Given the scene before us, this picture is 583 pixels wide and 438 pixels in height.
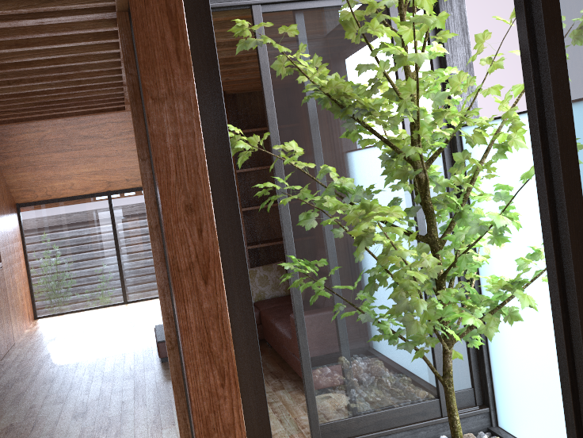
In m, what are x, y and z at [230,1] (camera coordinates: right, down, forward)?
(-0.30, -1.07, 3.47)

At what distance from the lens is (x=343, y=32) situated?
11.9 ft

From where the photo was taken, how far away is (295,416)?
13.6 ft

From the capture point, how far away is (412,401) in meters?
3.77

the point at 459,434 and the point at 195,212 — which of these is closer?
the point at 195,212

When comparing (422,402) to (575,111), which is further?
(422,402)

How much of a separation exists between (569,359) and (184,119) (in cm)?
105

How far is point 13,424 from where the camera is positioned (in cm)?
476

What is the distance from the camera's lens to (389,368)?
12.3 ft

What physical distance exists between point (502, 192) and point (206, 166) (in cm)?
136

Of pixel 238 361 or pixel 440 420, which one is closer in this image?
pixel 238 361

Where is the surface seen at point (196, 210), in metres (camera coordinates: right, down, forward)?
(-0.19, -0.02, 1.39)

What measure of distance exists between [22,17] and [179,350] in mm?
1734

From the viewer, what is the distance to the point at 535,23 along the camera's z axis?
1.59m

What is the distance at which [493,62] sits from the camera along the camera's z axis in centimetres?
258

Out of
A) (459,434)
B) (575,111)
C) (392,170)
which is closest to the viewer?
(575,111)

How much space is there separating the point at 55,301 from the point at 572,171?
878 cm

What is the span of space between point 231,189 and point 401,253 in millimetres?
871

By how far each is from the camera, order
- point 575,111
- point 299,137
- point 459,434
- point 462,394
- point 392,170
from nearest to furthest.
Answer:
point 575,111, point 459,434, point 392,170, point 299,137, point 462,394

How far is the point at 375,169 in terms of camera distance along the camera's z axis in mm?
3688

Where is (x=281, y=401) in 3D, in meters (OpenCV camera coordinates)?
(-0.06, 1.16, 4.45)

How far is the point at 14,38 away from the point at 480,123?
7.85 feet

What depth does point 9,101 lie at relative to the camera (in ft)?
18.5
